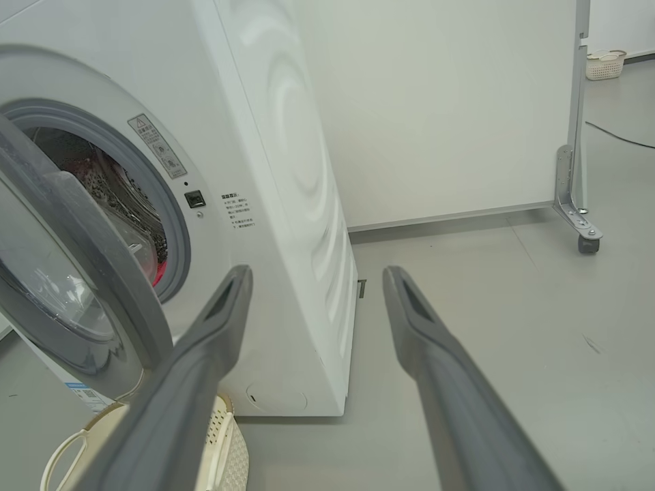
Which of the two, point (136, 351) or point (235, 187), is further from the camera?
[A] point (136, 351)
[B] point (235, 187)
B
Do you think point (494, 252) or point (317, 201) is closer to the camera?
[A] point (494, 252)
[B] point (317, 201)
B
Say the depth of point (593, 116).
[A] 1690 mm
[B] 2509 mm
A
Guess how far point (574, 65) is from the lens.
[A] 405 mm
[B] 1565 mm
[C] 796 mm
C
